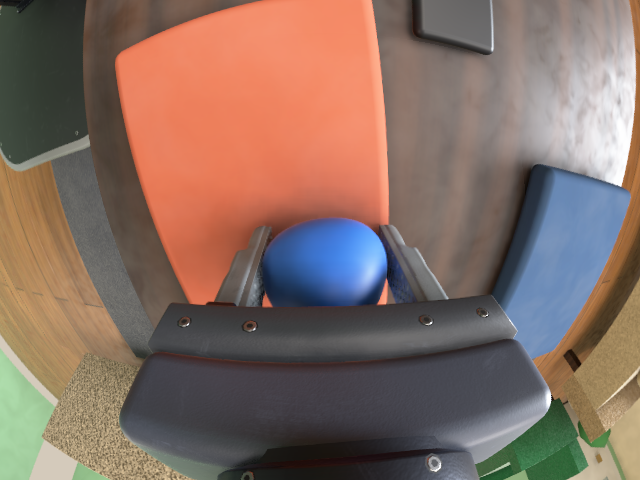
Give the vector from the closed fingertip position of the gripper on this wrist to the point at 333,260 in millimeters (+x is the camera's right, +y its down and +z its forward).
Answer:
(2, 9, -55)

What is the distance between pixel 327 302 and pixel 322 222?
3.9cm

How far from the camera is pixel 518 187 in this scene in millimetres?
172

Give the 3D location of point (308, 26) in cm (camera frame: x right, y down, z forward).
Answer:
(-0.6, -10.9, 10.4)

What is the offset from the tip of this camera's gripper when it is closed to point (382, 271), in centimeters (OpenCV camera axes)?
(2.5, 1.5, -4.5)

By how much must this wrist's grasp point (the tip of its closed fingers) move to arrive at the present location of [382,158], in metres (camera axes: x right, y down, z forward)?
(0.032, -0.045, -0.023)

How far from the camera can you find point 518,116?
14.4 cm

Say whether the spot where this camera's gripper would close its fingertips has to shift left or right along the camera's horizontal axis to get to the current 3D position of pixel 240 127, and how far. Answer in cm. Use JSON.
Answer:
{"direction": "left", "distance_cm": 4.6}

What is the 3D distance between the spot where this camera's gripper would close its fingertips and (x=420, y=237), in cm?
7.9

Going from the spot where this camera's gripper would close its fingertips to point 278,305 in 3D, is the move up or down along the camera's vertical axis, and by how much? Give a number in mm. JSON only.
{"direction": "down", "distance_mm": 30}

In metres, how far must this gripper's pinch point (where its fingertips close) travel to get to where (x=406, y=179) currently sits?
0.069

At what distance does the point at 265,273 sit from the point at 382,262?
0.179ft

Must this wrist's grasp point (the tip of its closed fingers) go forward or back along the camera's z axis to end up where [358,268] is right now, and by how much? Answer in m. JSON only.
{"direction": "back", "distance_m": 0.054}

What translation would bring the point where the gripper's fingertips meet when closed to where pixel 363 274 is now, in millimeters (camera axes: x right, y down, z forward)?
(15, 15, -54)

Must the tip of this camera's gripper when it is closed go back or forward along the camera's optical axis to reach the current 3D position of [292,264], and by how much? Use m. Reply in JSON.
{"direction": "back", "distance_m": 0.053}

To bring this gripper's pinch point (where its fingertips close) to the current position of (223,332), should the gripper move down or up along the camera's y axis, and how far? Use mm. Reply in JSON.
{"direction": "down", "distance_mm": 26}

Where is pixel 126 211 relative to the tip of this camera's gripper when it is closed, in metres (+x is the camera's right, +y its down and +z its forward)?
(-0.161, -0.023, 0.010)

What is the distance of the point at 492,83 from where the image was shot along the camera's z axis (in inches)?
5.29

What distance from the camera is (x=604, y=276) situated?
832mm

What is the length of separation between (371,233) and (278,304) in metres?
0.055
